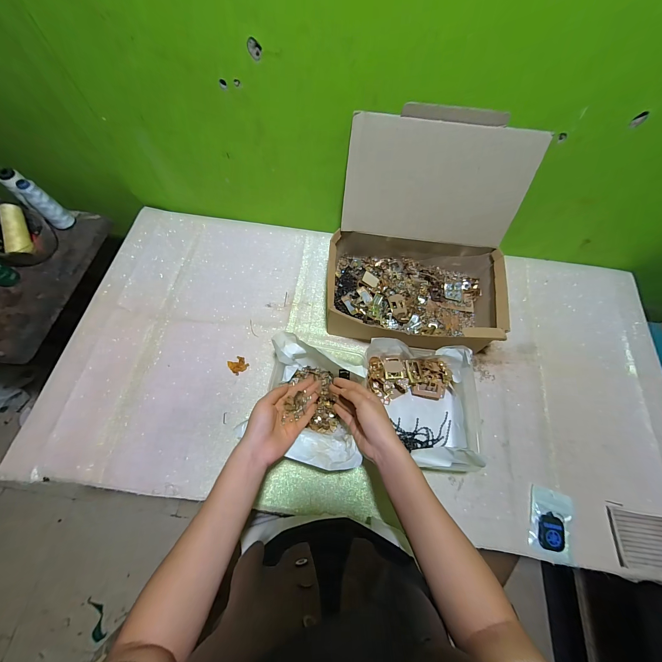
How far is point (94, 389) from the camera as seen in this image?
52.9 centimetres

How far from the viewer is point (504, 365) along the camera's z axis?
57.2 centimetres

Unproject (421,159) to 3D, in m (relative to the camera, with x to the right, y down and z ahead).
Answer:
(0.155, -0.295, 0.479)

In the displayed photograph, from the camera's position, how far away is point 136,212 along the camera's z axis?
0.69 m

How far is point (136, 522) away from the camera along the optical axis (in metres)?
1.00

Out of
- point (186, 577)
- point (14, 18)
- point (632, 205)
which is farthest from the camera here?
point (632, 205)

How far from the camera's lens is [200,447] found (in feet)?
1.64

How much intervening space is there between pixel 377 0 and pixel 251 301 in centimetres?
49.8

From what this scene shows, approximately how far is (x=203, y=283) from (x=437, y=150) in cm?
52.9

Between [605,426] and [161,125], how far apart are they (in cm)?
98.7

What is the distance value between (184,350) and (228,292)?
152mm

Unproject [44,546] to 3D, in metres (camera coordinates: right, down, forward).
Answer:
(-1.023, 0.767, 0.994)

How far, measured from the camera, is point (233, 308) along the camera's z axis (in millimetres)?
605

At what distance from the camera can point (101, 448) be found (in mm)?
496

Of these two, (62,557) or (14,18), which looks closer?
(14,18)

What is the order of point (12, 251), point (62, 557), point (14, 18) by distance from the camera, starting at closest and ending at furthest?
point (14, 18)
point (12, 251)
point (62, 557)

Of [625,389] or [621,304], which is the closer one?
[625,389]

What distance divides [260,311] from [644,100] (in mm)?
683

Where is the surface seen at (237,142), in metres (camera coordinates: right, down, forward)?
(-0.172, -0.346, 0.513)

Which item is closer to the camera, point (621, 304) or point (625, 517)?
point (625, 517)

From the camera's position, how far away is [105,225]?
683mm

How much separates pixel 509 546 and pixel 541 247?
2.028ft

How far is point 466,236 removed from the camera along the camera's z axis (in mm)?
547
